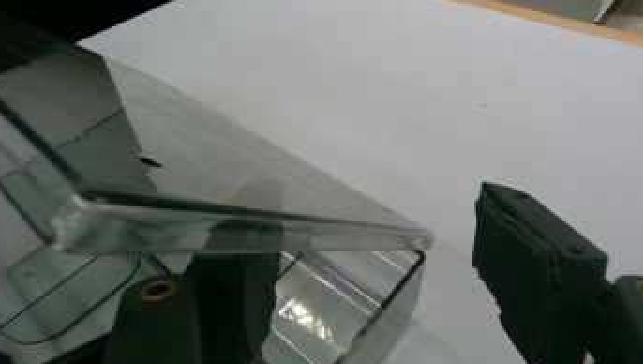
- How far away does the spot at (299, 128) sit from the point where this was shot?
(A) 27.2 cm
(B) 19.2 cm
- (A)
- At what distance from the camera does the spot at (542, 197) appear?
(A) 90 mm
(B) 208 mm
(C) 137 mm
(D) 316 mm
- (B)
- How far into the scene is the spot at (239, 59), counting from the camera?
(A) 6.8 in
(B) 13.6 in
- (B)
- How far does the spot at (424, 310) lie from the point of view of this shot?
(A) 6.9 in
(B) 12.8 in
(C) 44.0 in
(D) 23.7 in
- (A)
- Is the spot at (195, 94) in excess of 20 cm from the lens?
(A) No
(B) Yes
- (B)
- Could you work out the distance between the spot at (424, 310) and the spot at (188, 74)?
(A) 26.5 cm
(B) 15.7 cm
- (A)
